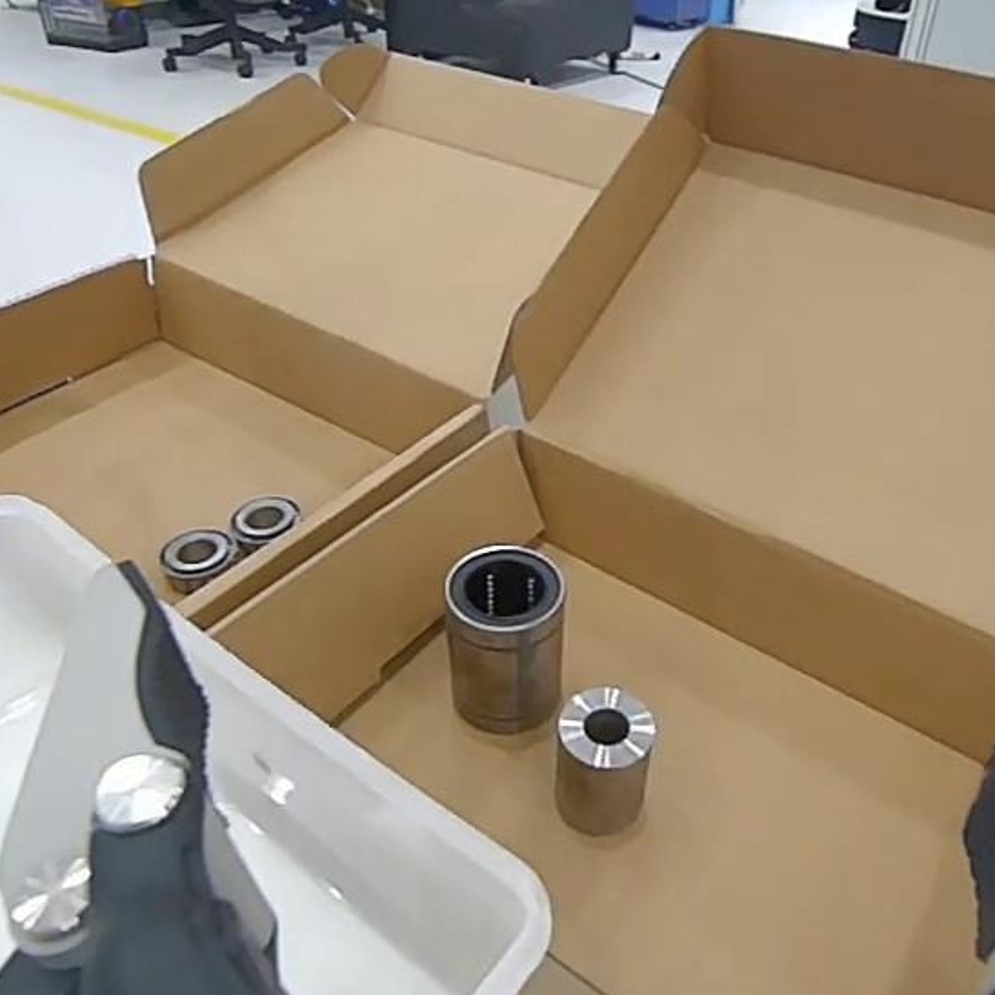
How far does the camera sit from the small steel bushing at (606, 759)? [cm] Roughly 32.8 cm from the viewpoint.
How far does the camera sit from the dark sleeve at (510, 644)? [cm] Roughly 35.6 cm from the viewpoint.
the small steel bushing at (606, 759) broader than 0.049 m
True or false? False
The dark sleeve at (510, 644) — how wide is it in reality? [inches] Best guess: 1.9 in.
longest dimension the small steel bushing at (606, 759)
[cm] Roughly 6.3 cm at its longest.
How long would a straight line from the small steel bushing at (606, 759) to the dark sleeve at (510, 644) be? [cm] Close to 6.3 cm.
